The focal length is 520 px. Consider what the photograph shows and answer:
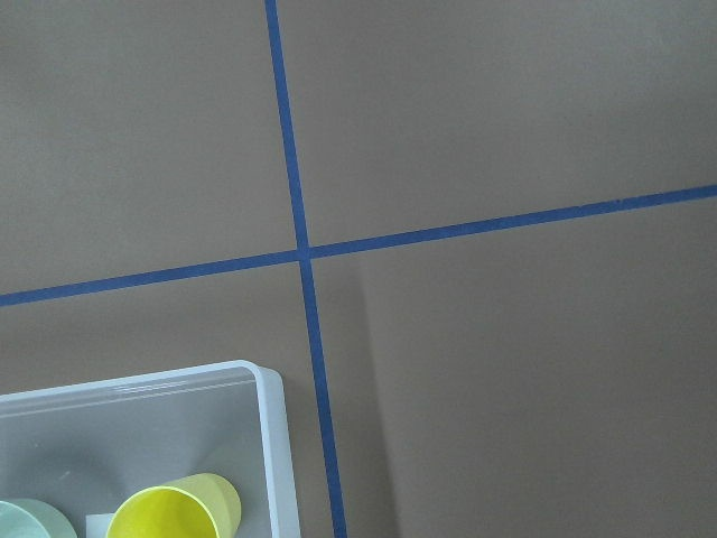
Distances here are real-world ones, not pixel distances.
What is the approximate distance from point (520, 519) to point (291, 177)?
330 mm

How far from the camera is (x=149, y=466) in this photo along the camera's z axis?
42.1cm

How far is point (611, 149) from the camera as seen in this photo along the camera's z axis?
436 mm

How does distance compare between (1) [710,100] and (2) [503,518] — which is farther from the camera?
(1) [710,100]

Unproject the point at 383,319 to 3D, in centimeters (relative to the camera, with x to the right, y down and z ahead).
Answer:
(2.0, 3.9, 42.7)

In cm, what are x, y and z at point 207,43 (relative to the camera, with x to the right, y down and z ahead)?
(-13.7, -20.8, 47.2)

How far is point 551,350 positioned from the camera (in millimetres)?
416

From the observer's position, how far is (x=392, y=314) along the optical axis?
0.43 metres

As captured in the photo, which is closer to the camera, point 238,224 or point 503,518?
point 503,518

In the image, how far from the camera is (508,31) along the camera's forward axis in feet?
1.50

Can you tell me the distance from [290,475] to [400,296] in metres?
0.16

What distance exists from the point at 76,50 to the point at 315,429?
0.41 meters

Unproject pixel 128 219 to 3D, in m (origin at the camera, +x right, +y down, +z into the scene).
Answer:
(-0.201, -0.046, 0.453)

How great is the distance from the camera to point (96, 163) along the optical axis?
1.517 ft

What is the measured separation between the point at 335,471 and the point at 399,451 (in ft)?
0.17

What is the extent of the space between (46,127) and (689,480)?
0.61 meters

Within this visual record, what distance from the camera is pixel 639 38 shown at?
448 millimetres

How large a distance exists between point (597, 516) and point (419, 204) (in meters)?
0.28

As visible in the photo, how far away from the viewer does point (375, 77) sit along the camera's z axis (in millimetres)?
458

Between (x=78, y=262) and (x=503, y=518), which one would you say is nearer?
(x=503, y=518)

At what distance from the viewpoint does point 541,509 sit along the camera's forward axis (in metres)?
0.40
